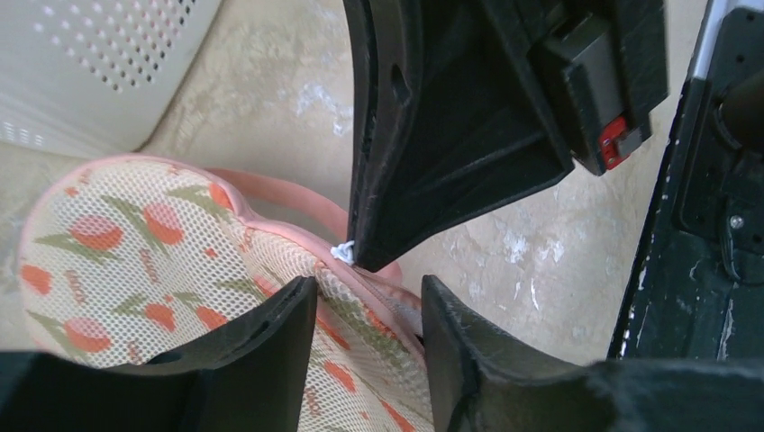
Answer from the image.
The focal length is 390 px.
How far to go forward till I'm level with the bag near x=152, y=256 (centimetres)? 4.6
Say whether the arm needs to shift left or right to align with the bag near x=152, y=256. left
